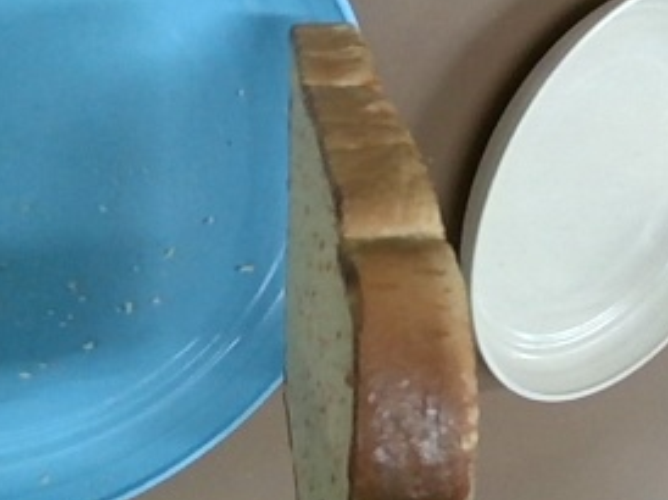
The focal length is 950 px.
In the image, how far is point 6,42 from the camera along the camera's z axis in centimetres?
24.6

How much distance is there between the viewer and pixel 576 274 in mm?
436

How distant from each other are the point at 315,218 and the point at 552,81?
7.95 inches

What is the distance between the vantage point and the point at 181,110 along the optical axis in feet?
0.919

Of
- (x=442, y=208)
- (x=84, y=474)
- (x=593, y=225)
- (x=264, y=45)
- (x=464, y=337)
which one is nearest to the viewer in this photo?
(x=464, y=337)

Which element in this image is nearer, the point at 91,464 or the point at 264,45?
the point at 264,45

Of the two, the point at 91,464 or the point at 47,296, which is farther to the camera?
the point at 91,464

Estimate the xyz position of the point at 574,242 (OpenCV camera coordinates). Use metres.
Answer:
(0.110, -0.003, 0.425)

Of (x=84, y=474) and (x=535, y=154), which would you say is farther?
(x=535, y=154)

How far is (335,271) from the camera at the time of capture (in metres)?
0.149

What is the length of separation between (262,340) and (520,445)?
211 millimetres

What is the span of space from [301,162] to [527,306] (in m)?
0.252

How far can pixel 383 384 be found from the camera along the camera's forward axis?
133 millimetres

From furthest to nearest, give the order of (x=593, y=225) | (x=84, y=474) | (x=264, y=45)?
(x=593, y=225)
(x=84, y=474)
(x=264, y=45)

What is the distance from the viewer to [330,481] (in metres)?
0.153

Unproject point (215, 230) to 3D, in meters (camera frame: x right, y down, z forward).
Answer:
(-0.036, -0.006, 0.304)

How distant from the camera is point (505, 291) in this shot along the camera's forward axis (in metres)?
0.406

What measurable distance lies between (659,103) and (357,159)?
0.293 m

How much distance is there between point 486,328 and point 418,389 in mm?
269

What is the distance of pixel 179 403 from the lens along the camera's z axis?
1.044 ft

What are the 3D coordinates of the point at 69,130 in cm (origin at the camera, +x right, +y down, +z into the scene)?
(-7.0, -3.2, 26.5)

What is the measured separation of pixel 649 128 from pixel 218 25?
9.08 inches

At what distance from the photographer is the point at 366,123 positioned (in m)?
0.177
